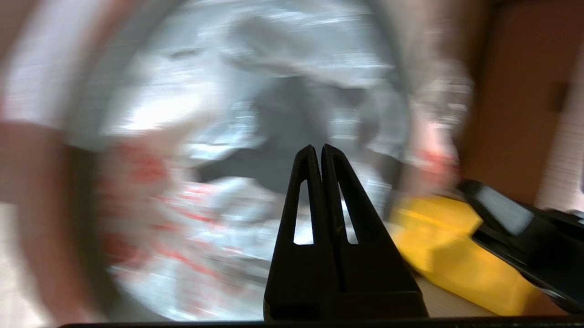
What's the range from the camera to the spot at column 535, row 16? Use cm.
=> about 89.3 cm
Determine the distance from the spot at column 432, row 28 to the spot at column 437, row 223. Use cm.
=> about 48.0 cm
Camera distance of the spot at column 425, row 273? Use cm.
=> about 76.6 cm
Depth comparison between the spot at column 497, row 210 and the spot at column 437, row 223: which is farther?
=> the spot at column 437, row 223
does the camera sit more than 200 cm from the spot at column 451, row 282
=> nope
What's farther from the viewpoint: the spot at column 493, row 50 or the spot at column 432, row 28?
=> the spot at column 493, row 50
